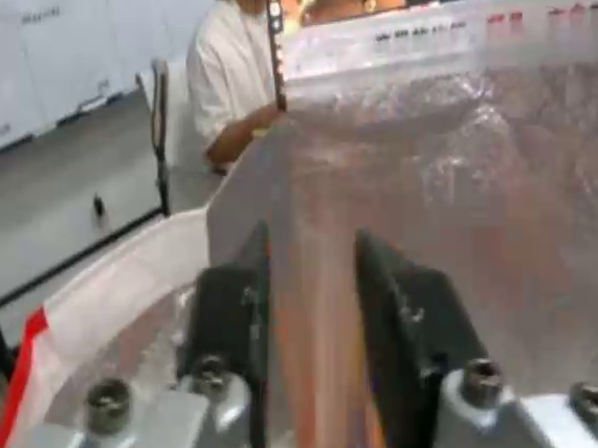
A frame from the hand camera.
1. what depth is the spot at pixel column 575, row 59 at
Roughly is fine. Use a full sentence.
The z-distance from the camera to the spot at pixel column 575, row 59 is 0.2 m.
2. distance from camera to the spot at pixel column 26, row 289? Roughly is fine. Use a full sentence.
The range from the camera to the spot at pixel column 26, row 289 is 2.6 m.
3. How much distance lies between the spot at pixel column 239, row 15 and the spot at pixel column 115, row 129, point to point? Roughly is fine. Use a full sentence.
The 3D distance between the spot at pixel column 239, row 15 and the spot at pixel column 115, row 129 comes to 1.4 m.
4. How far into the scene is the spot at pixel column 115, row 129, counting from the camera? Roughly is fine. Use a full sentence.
The spot at pixel column 115, row 129 sits 3.0 m from the camera.
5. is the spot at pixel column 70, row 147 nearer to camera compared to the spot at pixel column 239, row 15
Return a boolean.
false
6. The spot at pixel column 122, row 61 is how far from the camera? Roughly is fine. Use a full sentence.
The range from the camera to the spot at pixel column 122, row 61 is 2.9 m.
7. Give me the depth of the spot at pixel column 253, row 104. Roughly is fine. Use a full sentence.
Relative to the camera, the spot at pixel column 253, row 104 sits at a depth of 1.8 m.
